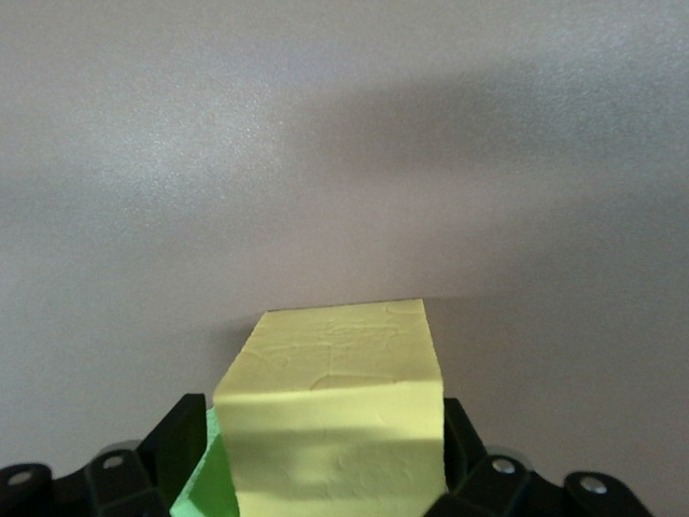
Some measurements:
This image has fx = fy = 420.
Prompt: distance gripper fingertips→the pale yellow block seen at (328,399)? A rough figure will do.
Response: approx. 58mm

